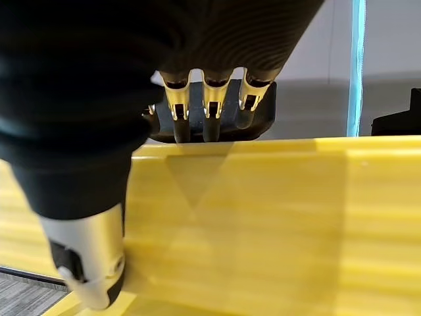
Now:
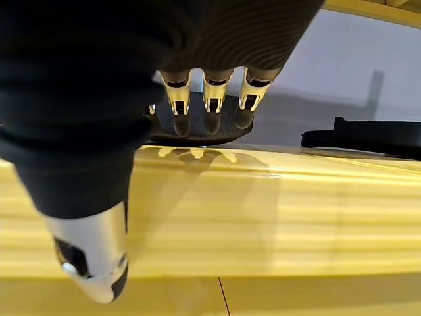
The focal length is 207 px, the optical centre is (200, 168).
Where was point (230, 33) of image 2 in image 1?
on the gripper
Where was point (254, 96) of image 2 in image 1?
on the gripper
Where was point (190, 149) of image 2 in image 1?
moved
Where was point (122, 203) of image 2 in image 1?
on the gripper
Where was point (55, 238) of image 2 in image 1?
on the gripper
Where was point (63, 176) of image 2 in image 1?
on the gripper
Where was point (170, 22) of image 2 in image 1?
on the gripper
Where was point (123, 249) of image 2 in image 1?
on the gripper
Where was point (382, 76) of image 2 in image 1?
out of view
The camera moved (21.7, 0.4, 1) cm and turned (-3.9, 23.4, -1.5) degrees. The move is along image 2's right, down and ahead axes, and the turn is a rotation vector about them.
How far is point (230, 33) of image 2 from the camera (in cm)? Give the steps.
Match in image 1: it moves with the camera, so can't triangulate
Depth ≈ 6.6 cm
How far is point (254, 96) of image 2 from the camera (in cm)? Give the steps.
Match in image 1: it moves with the camera, so can't triangulate
Depth ≈ 12.6 cm
